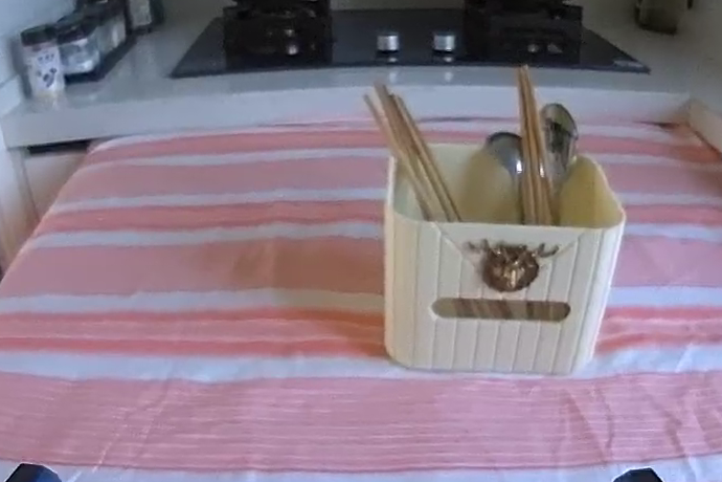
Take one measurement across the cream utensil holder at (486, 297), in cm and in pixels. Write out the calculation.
Actual size ~ 15.4 cm
Opposite edges: (385, 253), (613, 269)
Size in the image = sqrt((613 - 385)**2 + (269 - 253)**2) = 229 px
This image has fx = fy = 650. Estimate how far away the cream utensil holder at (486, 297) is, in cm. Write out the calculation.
Depth = focal length * actual size / size in the image = 650 * 15.4 / 229 = 43.7 cm
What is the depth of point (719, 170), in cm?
73.5
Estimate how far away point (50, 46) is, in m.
0.849
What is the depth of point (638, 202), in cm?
65.8
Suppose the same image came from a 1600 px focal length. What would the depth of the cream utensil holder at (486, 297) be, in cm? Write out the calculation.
Depth = focal length * actual size / size in the image = 1600 * 15.4 / 229 = 107.6 cm
